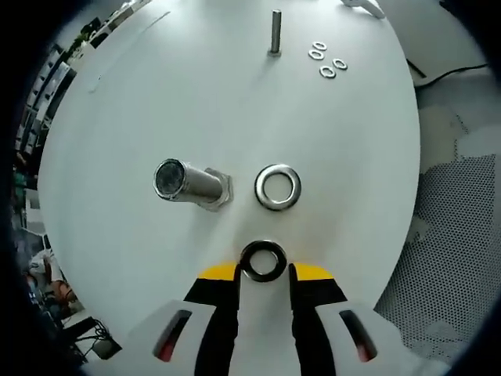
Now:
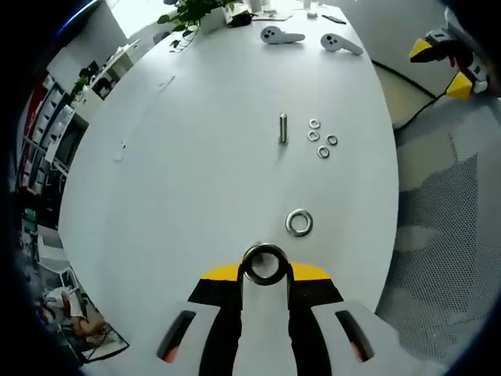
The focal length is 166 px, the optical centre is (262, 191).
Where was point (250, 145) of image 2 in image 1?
[230, 54]
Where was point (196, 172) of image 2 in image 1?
[157, 85]
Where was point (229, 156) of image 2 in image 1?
[201, 65]
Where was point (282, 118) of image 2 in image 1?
[275, 13]
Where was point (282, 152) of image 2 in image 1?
[270, 65]
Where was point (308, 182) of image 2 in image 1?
[303, 98]
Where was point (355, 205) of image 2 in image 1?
[368, 145]
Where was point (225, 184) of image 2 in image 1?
[186, 93]
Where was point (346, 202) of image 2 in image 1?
[356, 137]
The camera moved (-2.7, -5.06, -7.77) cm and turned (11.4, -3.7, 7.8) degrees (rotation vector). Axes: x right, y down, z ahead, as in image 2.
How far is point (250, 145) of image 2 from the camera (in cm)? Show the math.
Same point in image 1: (230, 54)
Lens distortion: too large to triangulate
Depth by eye ≈ 24.9 cm
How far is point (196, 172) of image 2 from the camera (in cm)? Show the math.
Same point in image 1: (157, 85)
Lens distortion: too large to triangulate
Depth by eye ≈ 24.7 cm
